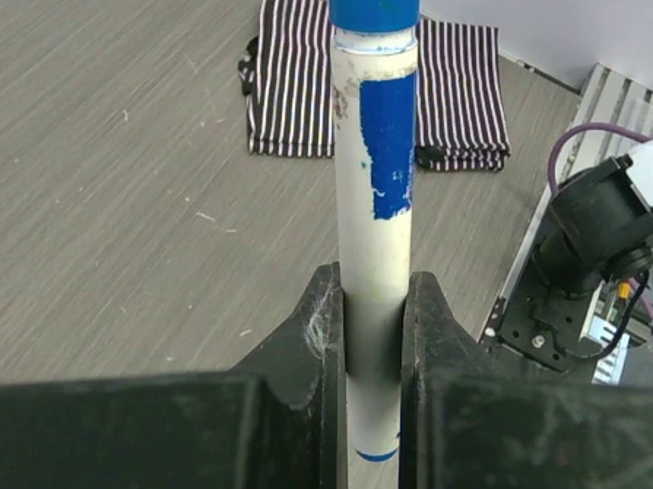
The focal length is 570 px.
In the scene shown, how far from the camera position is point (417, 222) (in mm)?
548

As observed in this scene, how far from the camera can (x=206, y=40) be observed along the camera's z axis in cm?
61.8

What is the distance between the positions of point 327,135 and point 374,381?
1.526 feet

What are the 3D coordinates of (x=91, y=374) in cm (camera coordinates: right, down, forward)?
(-17.6, 9.7, 45.2)

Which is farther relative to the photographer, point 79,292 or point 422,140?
point 422,140

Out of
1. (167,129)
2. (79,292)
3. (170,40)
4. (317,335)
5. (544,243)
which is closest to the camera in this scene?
(317,335)

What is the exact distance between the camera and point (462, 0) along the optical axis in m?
0.703

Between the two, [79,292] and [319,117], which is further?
[319,117]

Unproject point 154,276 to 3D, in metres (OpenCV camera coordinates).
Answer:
(-0.142, 0.026, 0.492)

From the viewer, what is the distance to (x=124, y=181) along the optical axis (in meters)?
0.529

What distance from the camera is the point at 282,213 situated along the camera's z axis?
1.752 ft

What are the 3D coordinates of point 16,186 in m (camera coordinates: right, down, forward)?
(-0.267, -0.051, 0.515)

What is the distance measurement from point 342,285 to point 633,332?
19.43 inches

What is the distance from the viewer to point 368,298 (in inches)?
4.68

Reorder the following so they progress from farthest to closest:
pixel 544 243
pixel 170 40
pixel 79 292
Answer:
pixel 170 40, pixel 544 243, pixel 79 292

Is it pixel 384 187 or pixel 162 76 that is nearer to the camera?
pixel 384 187

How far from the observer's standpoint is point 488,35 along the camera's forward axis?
0.644 m

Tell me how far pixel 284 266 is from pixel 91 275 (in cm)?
15.7

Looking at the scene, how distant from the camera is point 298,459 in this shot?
0.164 feet

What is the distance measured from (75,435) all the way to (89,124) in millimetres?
570

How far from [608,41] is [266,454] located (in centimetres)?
75.0

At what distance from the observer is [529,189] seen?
1.912 feet

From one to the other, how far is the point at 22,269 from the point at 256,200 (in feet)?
0.645
